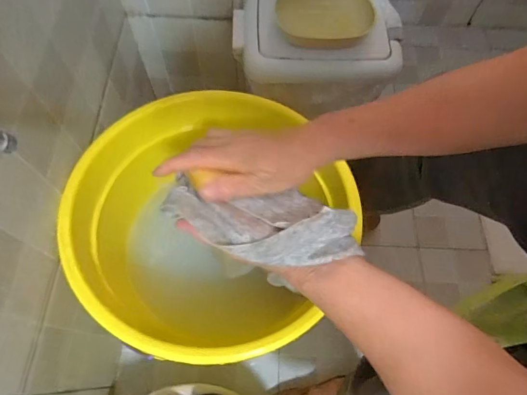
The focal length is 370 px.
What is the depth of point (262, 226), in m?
0.304
